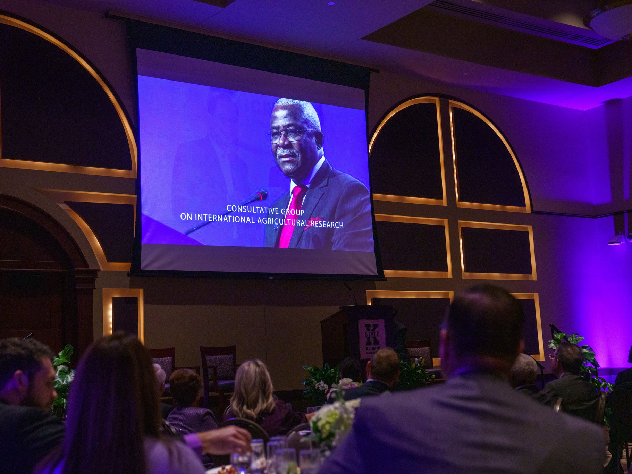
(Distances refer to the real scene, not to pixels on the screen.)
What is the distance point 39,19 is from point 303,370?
4753mm

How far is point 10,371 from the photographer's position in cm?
214

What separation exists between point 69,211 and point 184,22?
96.8 inches

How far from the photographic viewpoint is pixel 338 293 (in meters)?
8.32

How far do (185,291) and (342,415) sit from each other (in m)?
5.23

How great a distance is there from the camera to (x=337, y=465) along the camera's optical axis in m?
1.31

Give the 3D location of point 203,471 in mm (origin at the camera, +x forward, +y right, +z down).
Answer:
(1555, -261, 542)

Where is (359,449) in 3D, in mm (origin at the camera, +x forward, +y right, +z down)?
(1300, 84, 410)

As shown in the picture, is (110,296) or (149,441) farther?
(110,296)

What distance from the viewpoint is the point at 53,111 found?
6697 millimetres

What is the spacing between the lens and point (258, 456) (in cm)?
250

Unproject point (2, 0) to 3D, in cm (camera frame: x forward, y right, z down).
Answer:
(656, -306, -231)

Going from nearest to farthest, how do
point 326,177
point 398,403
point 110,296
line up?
point 398,403
point 110,296
point 326,177

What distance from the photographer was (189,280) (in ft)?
24.0

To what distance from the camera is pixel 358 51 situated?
27.9 feet

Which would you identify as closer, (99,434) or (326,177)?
(99,434)

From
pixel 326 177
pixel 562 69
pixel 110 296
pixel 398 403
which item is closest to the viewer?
pixel 398 403

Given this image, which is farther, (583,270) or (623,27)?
(583,270)

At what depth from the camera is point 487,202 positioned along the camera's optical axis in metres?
9.73

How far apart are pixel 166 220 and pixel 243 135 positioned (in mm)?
1387

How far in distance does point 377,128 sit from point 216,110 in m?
2.31

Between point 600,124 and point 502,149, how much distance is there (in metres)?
2.07

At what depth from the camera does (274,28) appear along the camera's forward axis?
25.2ft
